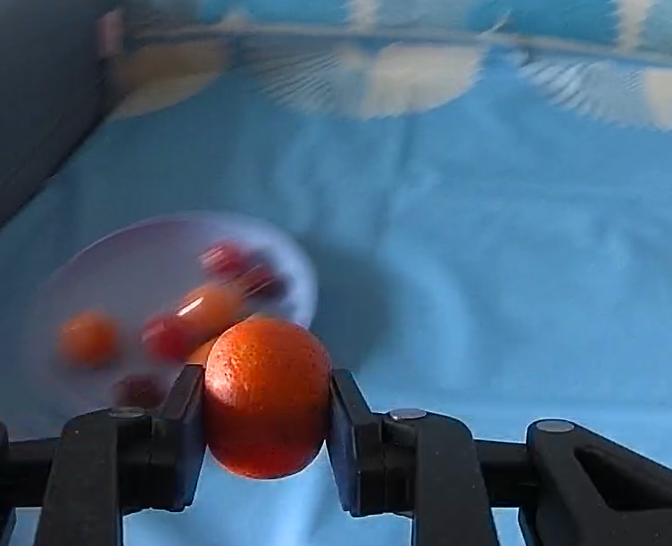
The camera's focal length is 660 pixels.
Relative to the camera, the spot at pixel (48, 348) sits at a depth of 43.1 cm.
When the spot at pixel (411, 164) and the spot at pixel (614, 323) are compared by distance to the camera, the closer is the spot at pixel (614, 323).
The distance between the lens and the spot at pixel (595, 127) is 60.7 cm.
In this photo, of the spot at pixel (157, 28) and the spot at pixel (509, 489), the more distant one is the spot at pixel (157, 28).
From the lens, the spot at pixel (23, 116) is about 59.6 cm away.
